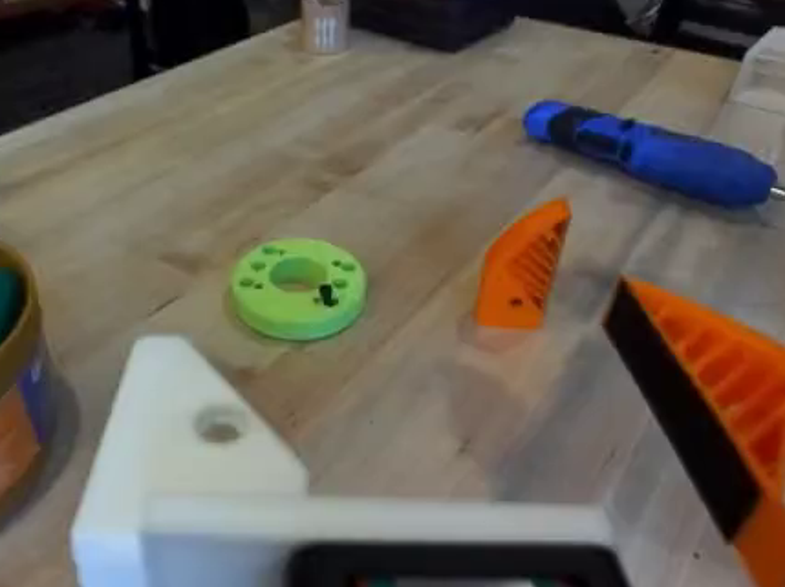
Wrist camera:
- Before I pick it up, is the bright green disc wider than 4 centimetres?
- yep
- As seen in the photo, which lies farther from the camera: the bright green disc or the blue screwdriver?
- The blue screwdriver, I'd say.
